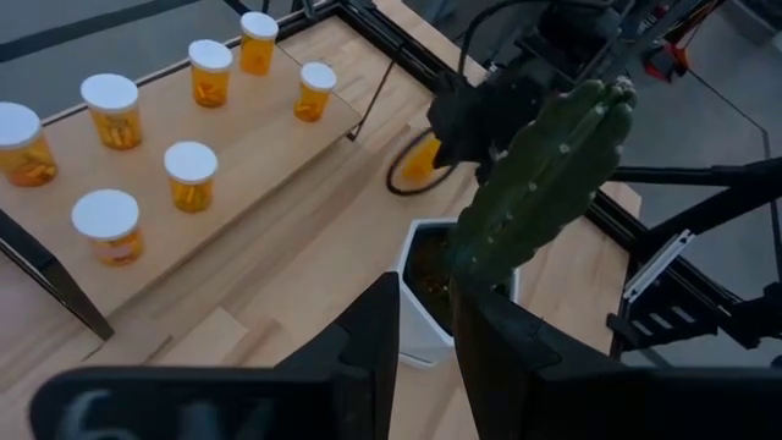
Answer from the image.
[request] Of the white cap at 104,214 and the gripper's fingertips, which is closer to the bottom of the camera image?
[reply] The gripper's fingertips.
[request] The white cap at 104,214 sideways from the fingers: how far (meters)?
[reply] 0.243 meters left.
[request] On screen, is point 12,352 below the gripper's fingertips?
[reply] Yes.
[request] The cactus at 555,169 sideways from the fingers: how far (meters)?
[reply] 0.091 meters right.
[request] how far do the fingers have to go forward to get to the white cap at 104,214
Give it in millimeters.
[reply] Approx. 200 millimeters.
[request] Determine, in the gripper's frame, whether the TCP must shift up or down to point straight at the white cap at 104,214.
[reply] Down.
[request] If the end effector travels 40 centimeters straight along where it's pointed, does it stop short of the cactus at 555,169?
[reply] No.
